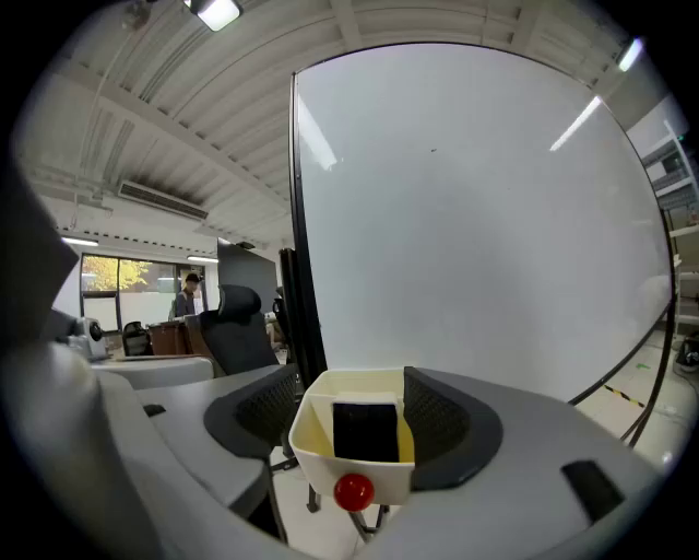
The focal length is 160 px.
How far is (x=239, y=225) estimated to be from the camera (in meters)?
2.846

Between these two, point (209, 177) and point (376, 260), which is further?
point (209, 177)

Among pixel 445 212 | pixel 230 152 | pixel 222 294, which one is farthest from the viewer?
pixel 230 152

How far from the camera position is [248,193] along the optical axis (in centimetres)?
210.1

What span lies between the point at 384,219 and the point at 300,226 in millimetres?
114

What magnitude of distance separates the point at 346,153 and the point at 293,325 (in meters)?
0.252

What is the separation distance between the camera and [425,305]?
0.175 metres

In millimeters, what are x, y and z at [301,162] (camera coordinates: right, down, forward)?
(-78, -187, 227)

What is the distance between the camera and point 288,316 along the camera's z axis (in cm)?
20.3

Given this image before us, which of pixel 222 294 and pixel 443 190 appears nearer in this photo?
pixel 443 190

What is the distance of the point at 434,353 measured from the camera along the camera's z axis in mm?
170

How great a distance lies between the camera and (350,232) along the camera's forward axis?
0.201 meters

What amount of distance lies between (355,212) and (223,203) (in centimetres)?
305.5

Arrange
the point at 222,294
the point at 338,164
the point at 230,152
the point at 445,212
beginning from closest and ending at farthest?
the point at 445,212, the point at 338,164, the point at 222,294, the point at 230,152

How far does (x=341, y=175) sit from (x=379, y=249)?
0.121m

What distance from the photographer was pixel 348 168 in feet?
0.673

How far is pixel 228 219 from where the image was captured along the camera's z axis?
254.4 cm

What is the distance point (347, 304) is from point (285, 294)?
0.082 m

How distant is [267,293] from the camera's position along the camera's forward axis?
1.722 meters

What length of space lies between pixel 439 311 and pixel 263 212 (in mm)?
3238

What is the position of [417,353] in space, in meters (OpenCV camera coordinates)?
(0.078, 0.087, 0.175)

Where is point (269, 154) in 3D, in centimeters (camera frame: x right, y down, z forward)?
(-100.4, -153.3, 162.6)

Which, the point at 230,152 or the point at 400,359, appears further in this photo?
the point at 230,152
